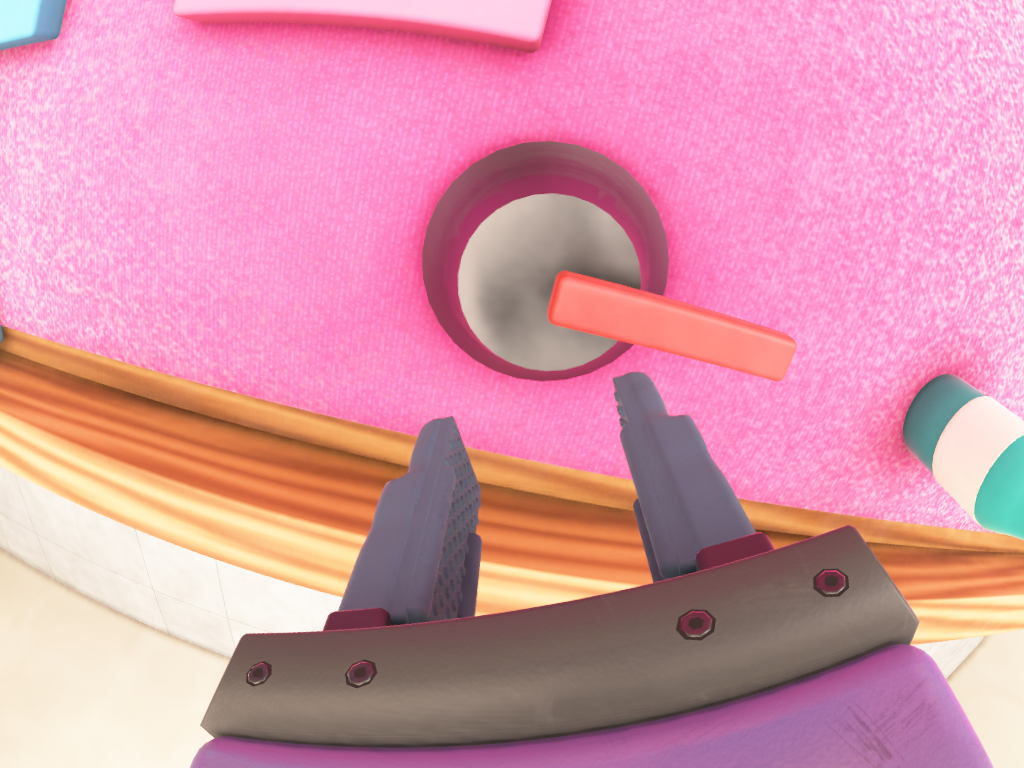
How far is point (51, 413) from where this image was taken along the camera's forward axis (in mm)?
228

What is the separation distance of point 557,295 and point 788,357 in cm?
9.1

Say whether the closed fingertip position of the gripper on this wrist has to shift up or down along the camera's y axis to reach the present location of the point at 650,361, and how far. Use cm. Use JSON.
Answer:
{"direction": "up", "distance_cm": 2.7}

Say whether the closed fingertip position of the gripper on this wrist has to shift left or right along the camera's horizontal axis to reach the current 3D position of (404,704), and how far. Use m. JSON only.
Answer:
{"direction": "left", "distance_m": 0.022}

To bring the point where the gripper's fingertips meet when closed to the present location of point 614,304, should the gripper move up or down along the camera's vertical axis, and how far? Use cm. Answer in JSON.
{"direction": "up", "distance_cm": 4.2}

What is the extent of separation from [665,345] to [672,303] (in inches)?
0.59

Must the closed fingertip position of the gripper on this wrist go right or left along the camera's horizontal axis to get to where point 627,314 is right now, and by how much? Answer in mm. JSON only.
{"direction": "right", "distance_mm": 30}

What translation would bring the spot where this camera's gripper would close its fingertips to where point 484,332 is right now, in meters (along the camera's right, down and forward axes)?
(-0.020, -0.035, 0.044)

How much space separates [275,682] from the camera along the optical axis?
0.197ft

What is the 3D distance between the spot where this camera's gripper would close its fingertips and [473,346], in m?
0.088

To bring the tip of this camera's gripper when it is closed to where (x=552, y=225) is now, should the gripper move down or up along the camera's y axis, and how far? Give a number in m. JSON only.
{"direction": "up", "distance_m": 0.072}

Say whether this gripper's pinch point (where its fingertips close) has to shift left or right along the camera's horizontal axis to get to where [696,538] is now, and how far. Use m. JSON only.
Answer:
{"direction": "right", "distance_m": 0.021}

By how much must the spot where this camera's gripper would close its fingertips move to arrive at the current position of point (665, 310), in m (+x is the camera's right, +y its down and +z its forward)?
(0.043, -0.041, 0.018)

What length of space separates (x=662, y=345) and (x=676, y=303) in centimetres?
1.5

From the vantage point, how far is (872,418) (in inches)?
10.23

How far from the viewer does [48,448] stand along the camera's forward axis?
21.8cm

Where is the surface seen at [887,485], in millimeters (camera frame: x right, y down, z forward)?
(251, 68, 281)

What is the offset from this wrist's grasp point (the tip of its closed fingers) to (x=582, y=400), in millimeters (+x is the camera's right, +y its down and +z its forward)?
(26, -7, 106)

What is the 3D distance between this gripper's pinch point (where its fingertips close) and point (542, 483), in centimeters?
14.1

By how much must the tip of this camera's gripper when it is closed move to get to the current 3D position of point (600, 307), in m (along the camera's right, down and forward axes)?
(0.020, -0.041, 0.018)
